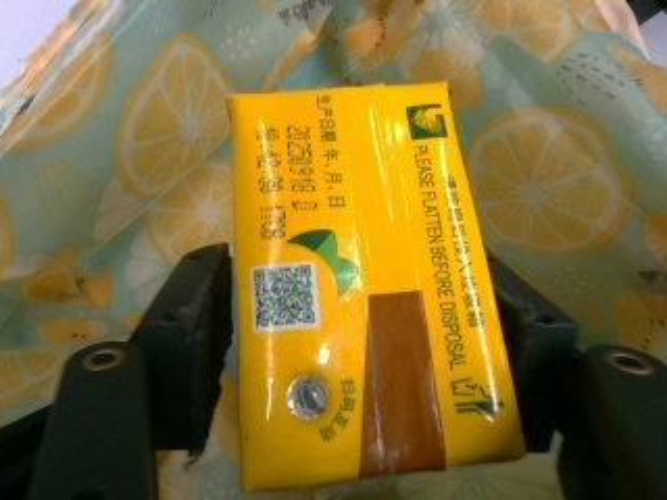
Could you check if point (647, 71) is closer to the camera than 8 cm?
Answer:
no
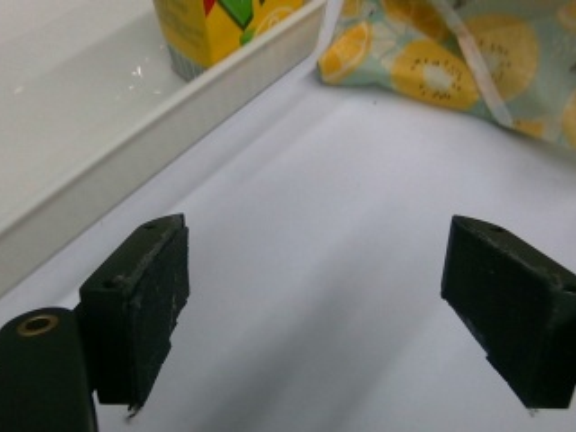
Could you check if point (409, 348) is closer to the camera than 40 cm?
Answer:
yes
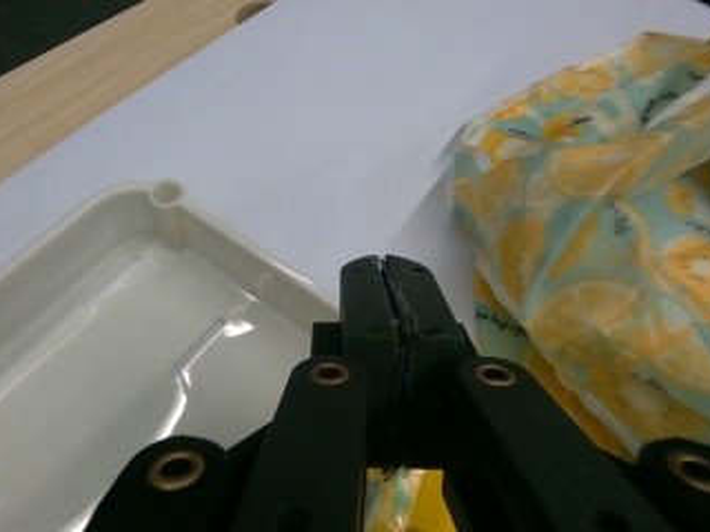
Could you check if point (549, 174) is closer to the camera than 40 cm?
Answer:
yes
